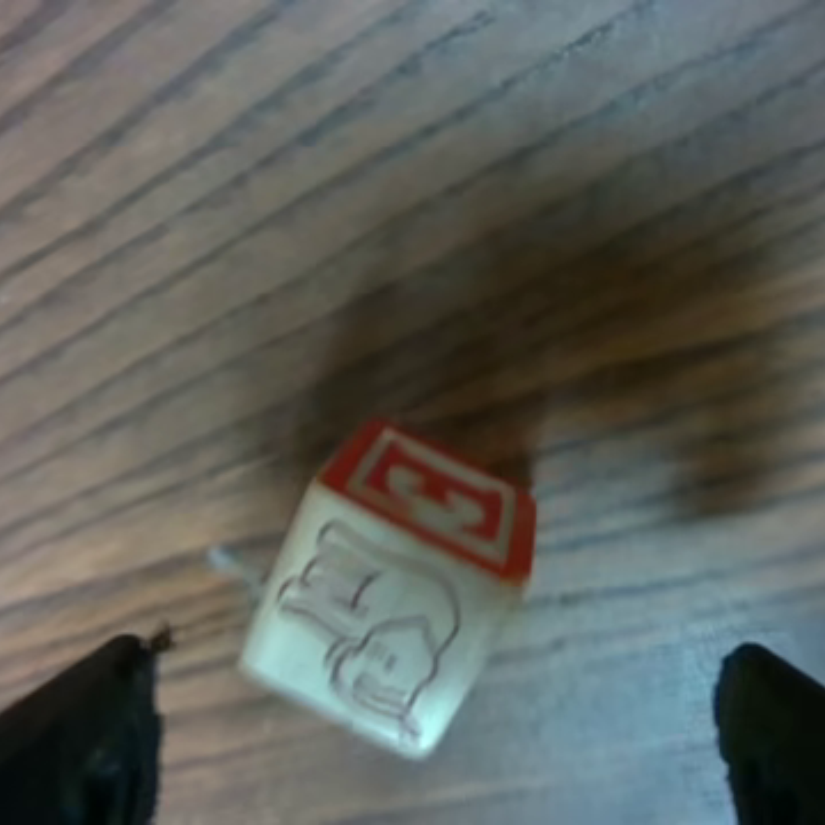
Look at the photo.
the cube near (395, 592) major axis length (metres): 0.04
